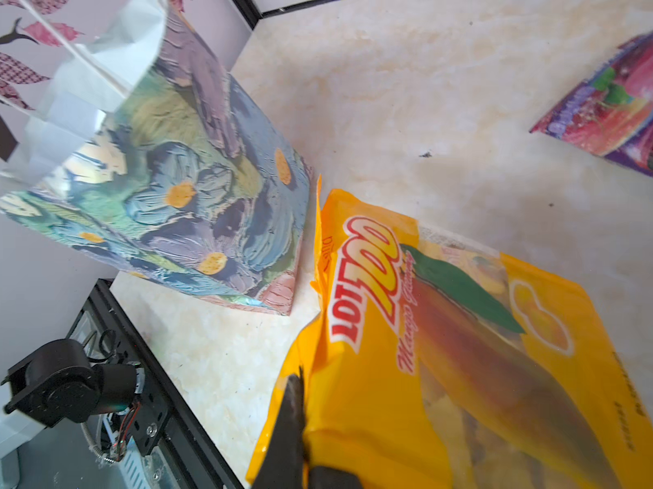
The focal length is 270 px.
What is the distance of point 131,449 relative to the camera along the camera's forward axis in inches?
15.31

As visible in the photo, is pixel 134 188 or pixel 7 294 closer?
pixel 134 188

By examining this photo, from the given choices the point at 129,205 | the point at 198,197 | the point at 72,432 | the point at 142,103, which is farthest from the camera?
the point at 72,432

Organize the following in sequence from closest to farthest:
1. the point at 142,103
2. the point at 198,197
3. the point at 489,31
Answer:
the point at 142,103 → the point at 198,197 → the point at 489,31

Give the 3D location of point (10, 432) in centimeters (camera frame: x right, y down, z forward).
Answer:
(-36.3, 20.4, 29.5)

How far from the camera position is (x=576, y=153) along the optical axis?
27.1 cm

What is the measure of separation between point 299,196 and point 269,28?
1.729 feet

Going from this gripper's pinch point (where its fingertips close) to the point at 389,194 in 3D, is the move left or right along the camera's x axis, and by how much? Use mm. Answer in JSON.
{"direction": "right", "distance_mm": 84}

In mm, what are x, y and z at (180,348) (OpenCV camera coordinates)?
(-229, 152, 417)

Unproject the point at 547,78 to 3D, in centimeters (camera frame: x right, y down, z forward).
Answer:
(23.2, -16.5, 30.3)

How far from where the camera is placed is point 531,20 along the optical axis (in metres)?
0.332

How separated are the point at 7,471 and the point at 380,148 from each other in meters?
0.867

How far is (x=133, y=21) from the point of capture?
18.8 cm

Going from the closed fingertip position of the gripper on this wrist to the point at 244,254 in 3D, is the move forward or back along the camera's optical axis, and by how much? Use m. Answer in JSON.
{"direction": "forward", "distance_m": 0.152}

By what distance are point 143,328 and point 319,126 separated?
1.486ft

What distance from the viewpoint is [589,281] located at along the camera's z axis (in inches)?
9.43

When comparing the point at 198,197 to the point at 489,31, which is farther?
the point at 489,31

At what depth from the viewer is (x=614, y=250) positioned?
0.784 feet

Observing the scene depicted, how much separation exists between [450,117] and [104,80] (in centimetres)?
38.0

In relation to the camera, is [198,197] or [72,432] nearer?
[198,197]

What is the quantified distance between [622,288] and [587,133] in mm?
123

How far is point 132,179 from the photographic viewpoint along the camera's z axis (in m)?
0.154

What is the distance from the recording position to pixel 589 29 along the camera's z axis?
30.1 centimetres

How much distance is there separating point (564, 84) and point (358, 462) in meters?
0.383

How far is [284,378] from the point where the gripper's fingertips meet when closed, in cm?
1.4

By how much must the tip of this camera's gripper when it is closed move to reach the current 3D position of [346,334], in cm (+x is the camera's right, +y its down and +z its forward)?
(1.5, -2.0, -0.8)

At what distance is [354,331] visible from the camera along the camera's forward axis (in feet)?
0.294
